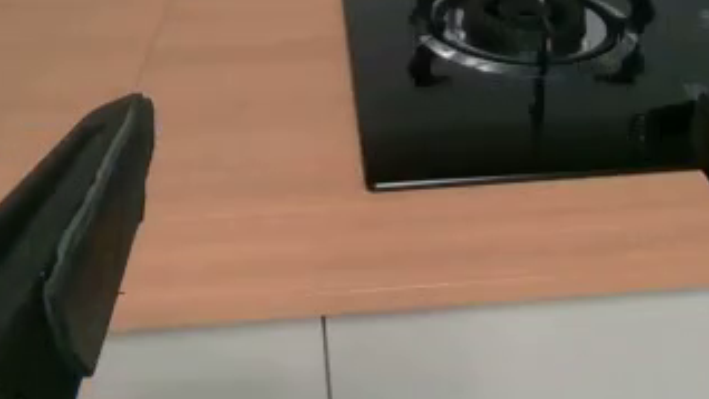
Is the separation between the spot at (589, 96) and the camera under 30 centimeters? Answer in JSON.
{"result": false}
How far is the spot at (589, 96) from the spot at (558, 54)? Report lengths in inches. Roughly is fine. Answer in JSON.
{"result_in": 2}
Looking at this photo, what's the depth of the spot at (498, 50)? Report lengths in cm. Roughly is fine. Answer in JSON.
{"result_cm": 65}
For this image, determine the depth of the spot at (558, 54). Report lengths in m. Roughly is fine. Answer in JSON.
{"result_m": 0.63}
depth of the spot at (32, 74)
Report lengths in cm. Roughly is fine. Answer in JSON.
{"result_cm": 67}
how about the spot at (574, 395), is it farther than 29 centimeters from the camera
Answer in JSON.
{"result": true}
